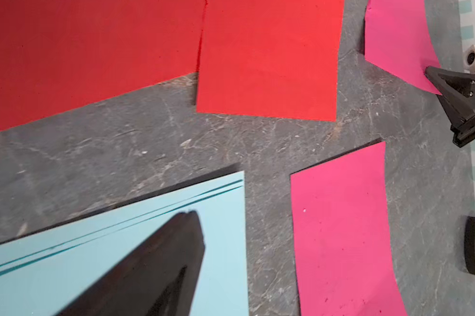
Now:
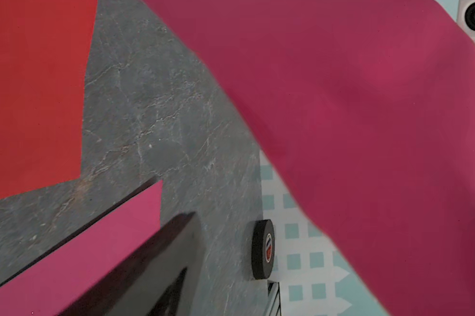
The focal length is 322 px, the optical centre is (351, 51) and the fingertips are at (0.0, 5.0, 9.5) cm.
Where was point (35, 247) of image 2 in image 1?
[314, 156]
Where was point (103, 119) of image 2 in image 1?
[348, 86]
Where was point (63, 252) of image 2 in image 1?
[327, 166]
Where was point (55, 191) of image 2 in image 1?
[323, 125]
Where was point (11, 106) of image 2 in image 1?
[303, 66]
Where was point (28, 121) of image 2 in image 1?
[310, 77]
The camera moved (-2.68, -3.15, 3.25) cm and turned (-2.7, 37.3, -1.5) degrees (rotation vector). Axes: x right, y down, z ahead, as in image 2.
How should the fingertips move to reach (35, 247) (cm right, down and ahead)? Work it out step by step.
Same point in image 1: (314, 156)
Lens distortion: small
Without the rotation = (314, 156) rotated by (2.7, -37.3, 1.5) degrees = (41, 170)
Shift in y = 170 − 247 = -77 px
Pixels from centre = 170 − 51 = 119 px
Depth = (focal length × move down − pixels from centre × move ahead) ÷ shift = (322 × (-3.15) − 119 × 3.25) ÷ (-77) = (-1014.3 − 386.75) ÷ (-77) = -1401.05 ÷ (-77) = 18.2 cm
Right of the camera ≈ -17.9 cm
Down from the camera ≈ 10.4 cm
Offset = (right, down, depth) − fingertips = (-17.9, 10.4, 18.2) − (0.0, 5.0, 9.5) = (-17.9, 5.4, 8.7) cm
Would the fingertips close on that exact spot? no
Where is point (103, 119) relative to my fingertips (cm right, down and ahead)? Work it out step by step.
Same point in image 1: (348, 86)
Lens distortion: small
Without the rotation = (348, 86) rotated by (2.7, -37.3, 1.5) degrees = (100, 74)
Shift in y = 74 − 119 = -45 px
Pixels from centre = 74 − 51 = 23 px
Depth = (focal length × move down − pixels from centre × move ahead) ÷ shift = (322 × (-3.15) − 23 × 3.25) ÷ (-45) = (-1014.3 − 74.75) ÷ (-45) = -1089.05 ÷ (-45) = 24.2 cm
Right of the camera ≈ -18.7 cm
Down from the camera ≈ 4.8 cm
Offset = (right, down, depth) − fingertips = (-18.7, 4.8, 24.2) − (0.0, 5.0, 9.5) = (-18.7, -0.2, 14.7) cm
Would the fingertips close on that exact spot? no
